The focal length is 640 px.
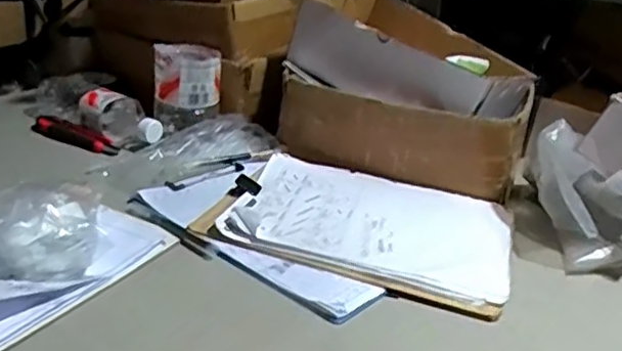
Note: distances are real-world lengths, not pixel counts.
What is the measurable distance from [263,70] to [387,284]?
0.41 meters

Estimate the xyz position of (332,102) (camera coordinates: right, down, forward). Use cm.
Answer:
(2.8, -9.1, 79.9)

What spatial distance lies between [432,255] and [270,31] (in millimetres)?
405

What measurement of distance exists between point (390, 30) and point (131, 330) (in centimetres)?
64.3

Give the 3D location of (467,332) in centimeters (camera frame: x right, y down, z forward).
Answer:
(13.8, 13.8, 56.5)

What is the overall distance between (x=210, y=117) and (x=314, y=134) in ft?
0.48

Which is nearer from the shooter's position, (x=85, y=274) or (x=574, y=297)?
(x=85, y=274)

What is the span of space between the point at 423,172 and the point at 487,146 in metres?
0.09

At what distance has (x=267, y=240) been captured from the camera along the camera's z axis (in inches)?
25.45

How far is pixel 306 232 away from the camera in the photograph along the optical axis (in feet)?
2.21

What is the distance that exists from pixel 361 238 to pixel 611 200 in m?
0.27

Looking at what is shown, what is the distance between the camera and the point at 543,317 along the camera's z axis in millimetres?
586

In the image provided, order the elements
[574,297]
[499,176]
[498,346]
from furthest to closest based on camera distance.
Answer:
[499,176]
[574,297]
[498,346]

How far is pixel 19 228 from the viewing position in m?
0.58

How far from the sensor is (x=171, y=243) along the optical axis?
65.2 cm

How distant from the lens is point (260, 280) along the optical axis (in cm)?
60.6

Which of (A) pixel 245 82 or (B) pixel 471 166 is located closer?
(B) pixel 471 166

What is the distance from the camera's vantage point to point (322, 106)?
809 mm

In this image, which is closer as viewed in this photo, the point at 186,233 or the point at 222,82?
the point at 186,233

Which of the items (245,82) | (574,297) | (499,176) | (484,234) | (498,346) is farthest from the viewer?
(245,82)

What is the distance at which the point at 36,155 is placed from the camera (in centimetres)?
102.9

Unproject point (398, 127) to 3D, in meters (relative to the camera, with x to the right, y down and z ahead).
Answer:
(0.107, -0.059, 0.776)

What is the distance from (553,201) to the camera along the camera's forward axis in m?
0.72
